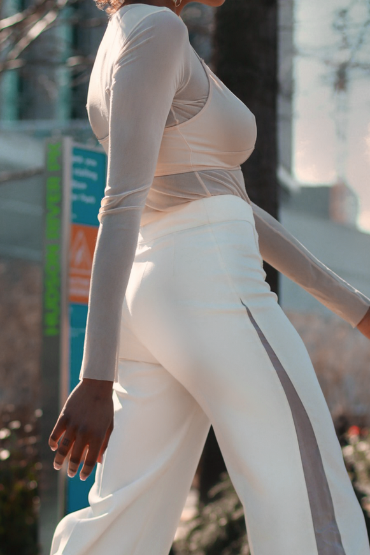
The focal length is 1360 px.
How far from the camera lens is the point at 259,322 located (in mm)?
2978

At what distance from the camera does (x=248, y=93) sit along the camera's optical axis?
7234mm

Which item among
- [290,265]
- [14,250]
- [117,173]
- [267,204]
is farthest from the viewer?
[14,250]

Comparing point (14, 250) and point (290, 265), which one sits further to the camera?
point (14, 250)

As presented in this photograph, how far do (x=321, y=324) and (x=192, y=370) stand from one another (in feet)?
94.1

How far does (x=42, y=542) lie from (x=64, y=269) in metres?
1.23

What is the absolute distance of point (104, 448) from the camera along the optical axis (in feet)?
9.08

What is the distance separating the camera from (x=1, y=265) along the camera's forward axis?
2821 centimetres

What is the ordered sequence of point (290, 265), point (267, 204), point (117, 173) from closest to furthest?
point (117, 173) < point (290, 265) < point (267, 204)

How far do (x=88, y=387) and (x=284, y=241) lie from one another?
839 millimetres

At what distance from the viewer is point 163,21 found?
2.89 meters

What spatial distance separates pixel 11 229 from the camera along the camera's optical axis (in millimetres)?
39569

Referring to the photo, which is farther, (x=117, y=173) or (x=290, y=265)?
(x=290, y=265)

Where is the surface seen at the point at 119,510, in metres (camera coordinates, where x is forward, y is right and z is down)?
(2.93, -0.14, 0.51)

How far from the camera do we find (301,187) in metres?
57.3

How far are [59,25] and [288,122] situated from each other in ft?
43.1

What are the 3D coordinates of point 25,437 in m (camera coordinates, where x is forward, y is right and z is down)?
(9.64, -1.13, 1.14)

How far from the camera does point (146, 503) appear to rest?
2977mm

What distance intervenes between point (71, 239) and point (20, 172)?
14925mm

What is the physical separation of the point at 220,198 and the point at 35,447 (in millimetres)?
5897

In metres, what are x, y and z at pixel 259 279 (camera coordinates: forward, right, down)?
(3.04, 0.17, 0.00)

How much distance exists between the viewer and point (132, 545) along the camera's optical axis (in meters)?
2.96
